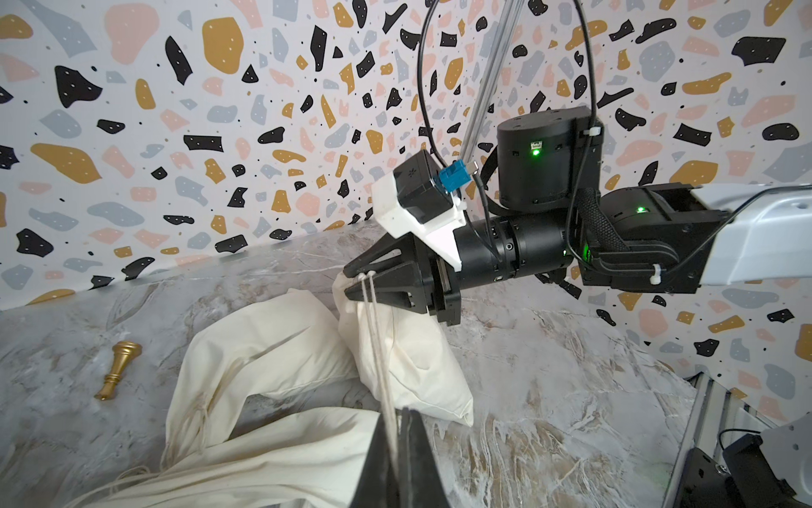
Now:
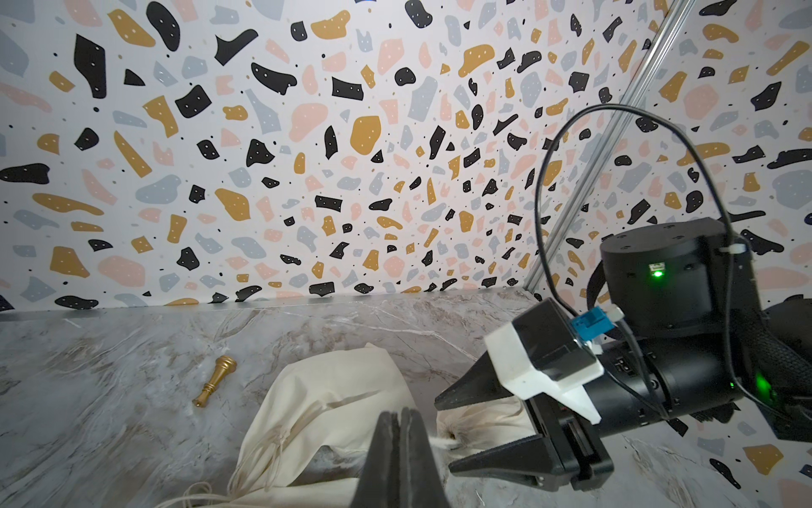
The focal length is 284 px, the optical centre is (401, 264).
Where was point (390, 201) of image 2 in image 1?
[282, 130]
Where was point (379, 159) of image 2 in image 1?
[253, 77]
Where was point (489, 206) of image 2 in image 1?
[396, 120]
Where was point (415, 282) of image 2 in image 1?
[337, 217]
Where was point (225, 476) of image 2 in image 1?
[156, 454]
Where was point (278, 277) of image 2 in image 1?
[170, 242]
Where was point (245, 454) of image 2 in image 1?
[173, 429]
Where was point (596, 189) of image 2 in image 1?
[499, 86]
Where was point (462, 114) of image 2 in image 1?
[341, 8]
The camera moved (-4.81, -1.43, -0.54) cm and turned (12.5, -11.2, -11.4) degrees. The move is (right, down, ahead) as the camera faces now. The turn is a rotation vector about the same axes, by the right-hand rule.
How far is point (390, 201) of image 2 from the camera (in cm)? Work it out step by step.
In image 1: (282, 130)
Lens distortion: small, but non-square pixels can throw off triangulation
Estimated depth ≈ 59.6 cm
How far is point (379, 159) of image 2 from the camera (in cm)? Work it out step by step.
In image 1: (253, 77)
Lens distortion: small, but non-square pixels can throw off triangulation
Estimated depth ≈ 54.1 cm
